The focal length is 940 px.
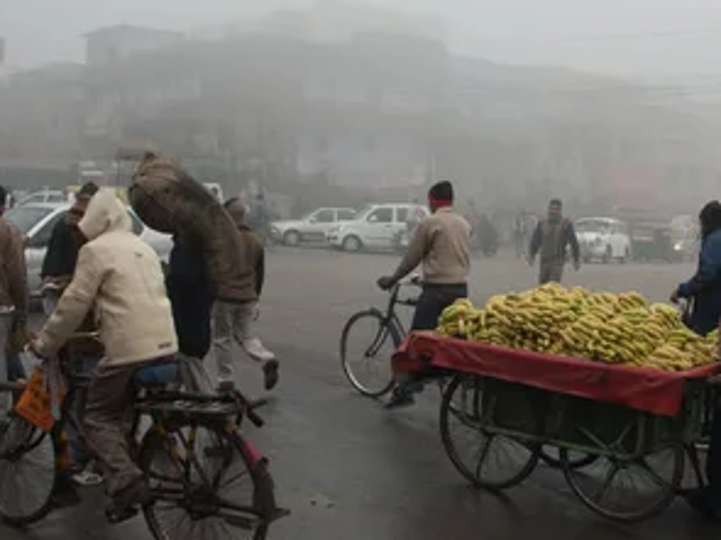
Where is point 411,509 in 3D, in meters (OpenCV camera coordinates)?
(0.30, 1.35, 5.32)

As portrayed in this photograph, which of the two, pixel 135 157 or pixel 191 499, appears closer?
pixel 191 499

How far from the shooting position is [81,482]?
189 inches

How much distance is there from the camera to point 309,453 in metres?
6.47

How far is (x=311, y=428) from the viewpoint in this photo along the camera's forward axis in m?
7.19

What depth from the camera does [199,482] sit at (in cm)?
431

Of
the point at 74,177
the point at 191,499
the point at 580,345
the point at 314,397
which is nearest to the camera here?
the point at 191,499

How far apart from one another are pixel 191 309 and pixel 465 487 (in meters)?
2.08

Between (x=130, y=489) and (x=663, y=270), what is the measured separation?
29.2 m

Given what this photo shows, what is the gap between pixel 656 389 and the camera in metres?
4.70

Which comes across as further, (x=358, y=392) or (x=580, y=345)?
(x=358, y=392)

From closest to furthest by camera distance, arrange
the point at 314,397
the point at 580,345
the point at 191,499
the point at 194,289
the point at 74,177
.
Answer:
the point at 191,499 → the point at 580,345 → the point at 194,289 → the point at 314,397 → the point at 74,177

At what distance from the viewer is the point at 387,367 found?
8229 mm

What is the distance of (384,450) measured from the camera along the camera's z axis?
6.57 m

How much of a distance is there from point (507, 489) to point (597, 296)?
1361mm

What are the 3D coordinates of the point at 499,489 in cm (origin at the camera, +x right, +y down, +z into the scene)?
(84, 132, 563)

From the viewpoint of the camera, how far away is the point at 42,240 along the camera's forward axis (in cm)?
1385

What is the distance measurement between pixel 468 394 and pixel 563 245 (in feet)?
25.9

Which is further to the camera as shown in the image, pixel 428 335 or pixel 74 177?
pixel 74 177

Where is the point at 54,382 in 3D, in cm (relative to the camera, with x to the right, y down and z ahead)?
(-149, 55, 474)

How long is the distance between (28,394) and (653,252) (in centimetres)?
3571

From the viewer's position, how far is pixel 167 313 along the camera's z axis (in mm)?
4476

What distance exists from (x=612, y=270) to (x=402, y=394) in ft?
77.8
